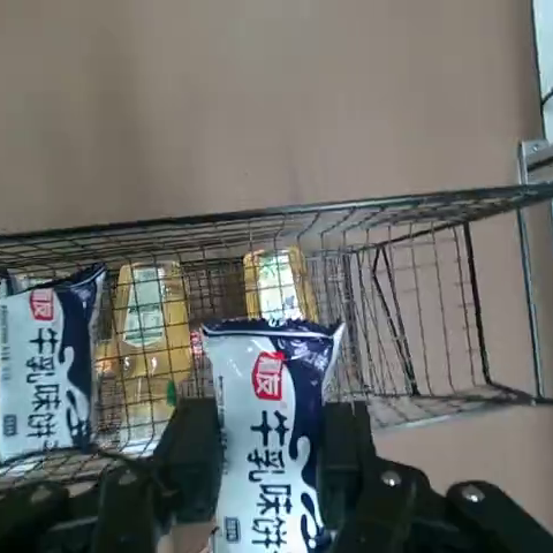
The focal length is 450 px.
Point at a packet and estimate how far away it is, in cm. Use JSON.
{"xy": [45, 322], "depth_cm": 21.0}
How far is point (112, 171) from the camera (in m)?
0.567
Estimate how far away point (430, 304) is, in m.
0.620
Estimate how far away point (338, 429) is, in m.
0.121
